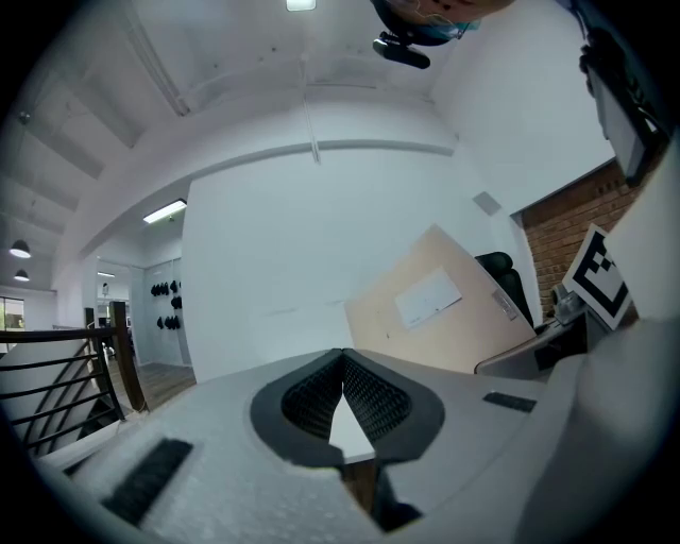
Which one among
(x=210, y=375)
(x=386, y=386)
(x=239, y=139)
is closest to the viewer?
(x=386, y=386)

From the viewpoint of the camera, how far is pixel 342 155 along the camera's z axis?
1.035 metres

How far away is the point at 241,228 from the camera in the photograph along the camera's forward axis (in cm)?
89.5

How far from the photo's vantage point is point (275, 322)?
826 mm

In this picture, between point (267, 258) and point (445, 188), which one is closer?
point (267, 258)

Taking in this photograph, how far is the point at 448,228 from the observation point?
3.288 feet

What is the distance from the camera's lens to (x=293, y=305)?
848 mm

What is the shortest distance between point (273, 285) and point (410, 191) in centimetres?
110.0

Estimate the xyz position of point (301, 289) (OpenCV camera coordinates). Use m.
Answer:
(-0.217, 0.100, 0.864)

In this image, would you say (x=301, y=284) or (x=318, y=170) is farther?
(x=318, y=170)

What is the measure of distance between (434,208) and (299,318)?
3.796ft

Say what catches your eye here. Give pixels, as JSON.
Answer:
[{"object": "white label", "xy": [427, 296]}]

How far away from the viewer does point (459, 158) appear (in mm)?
1114

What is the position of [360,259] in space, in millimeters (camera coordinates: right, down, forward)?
(115, -67, 914)

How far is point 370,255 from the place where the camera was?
3.026ft

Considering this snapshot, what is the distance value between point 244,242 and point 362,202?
30.62 inches

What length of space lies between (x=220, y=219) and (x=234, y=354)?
0.861 metres

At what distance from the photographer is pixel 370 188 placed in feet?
3.281
